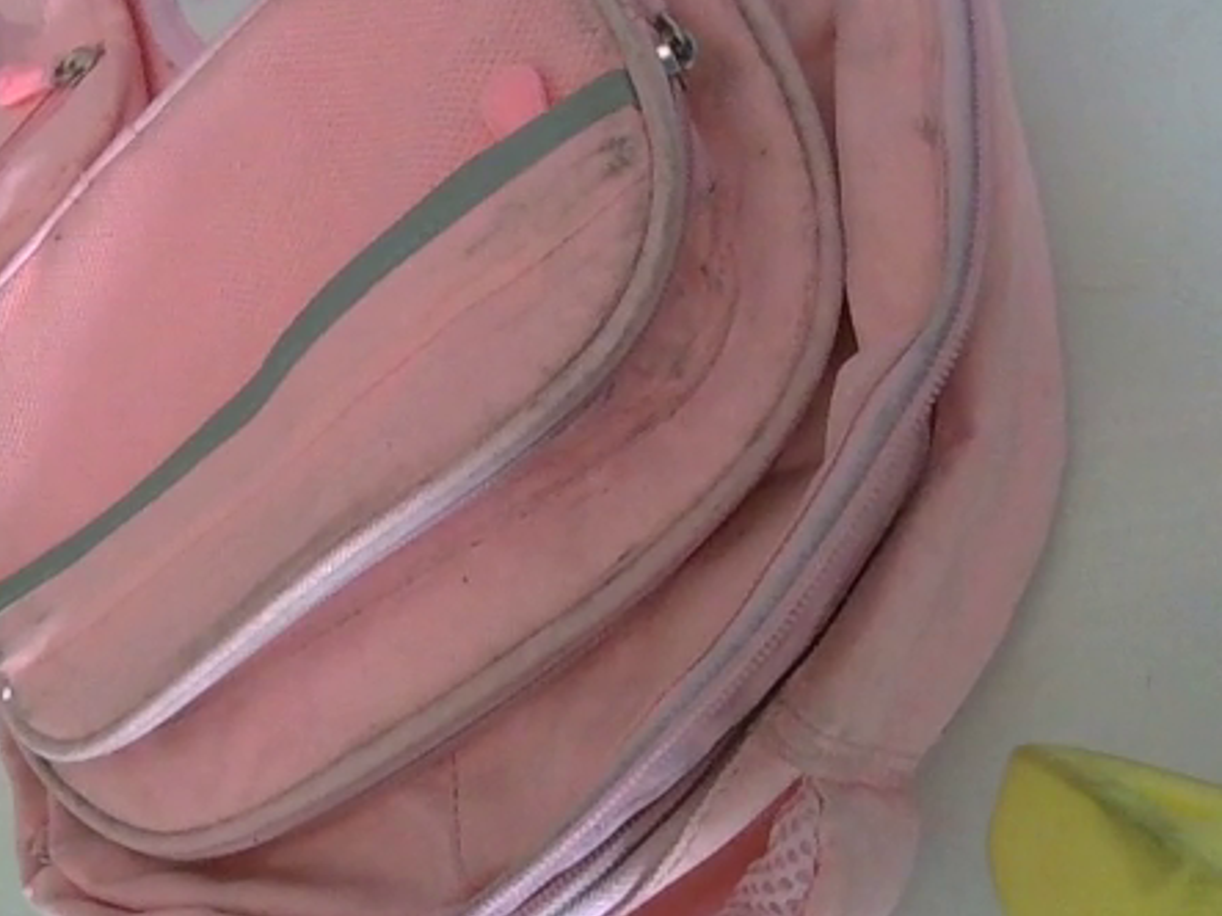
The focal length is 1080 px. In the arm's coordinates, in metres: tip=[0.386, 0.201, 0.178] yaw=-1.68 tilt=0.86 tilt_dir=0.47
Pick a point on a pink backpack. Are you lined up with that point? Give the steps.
Pink backpack: pixel (406, 357)
Spot straight below the gripper: (810, 737)
Offset right in the picture ≈ -0.071 m
Offset up in the picture ≈ 0.072 m
Picture right, in the arm's axes = (cos(yaw), sin(yaw)) = (cos(-1.68), sin(-1.68)) = (-0.109, -0.994)
Picture up, in the arm's axes = (-sin(yaw), cos(yaw)) = (0.994, -0.109)
Move = offset right × picture right + offset up × picture up = -0.071 × (-0.109, -0.994) + 0.072 × (0.994, -0.109) = (0.079, 0.063) m
Target = tip + move = (0.386, 0.201) + (0.079, 0.063) = (0.465, 0.264) m
Length of the move = √(0.079² + 0.063²) = 0.101 m
Lined up (within 0.02 m)? 0.101 ≥ 0.02, so no
